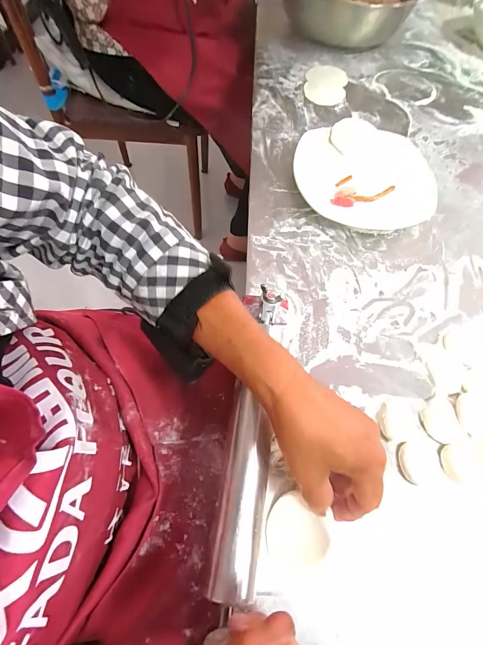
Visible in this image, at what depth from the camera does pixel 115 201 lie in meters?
0.221

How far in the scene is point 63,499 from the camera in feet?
0.662

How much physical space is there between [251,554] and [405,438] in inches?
6.45

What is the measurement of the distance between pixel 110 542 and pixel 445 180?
583 millimetres

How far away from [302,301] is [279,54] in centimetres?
51.2

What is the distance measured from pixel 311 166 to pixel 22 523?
0.455m

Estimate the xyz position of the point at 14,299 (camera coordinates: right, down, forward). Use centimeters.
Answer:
(-14.7, -1.5, 20.3)

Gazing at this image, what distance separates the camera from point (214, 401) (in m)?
0.361

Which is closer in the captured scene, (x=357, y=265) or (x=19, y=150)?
(x=19, y=150)

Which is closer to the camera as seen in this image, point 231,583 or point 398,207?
point 231,583

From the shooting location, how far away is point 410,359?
1.046 feet

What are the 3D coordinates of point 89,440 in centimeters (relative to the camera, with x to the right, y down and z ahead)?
(-11.4, 8.8, 23.5)

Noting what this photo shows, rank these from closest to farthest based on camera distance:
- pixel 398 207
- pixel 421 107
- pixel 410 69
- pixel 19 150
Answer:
pixel 19 150 → pixel 398 207 → pixel 421 107 → pixel 410 69

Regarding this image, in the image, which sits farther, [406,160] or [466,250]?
[406,160]

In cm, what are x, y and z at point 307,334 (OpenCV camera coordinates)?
(6.9, 1.2, 32.7)

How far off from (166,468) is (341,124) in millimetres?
499

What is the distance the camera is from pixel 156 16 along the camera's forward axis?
569 millimetres

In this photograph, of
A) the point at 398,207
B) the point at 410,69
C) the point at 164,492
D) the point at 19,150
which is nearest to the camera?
the point at 19,150

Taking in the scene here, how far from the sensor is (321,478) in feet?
0.681

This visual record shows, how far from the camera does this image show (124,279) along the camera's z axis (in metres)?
0.233

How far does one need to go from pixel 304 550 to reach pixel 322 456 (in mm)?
96

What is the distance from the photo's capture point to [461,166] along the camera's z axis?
1.502 feet

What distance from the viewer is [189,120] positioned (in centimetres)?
72.5
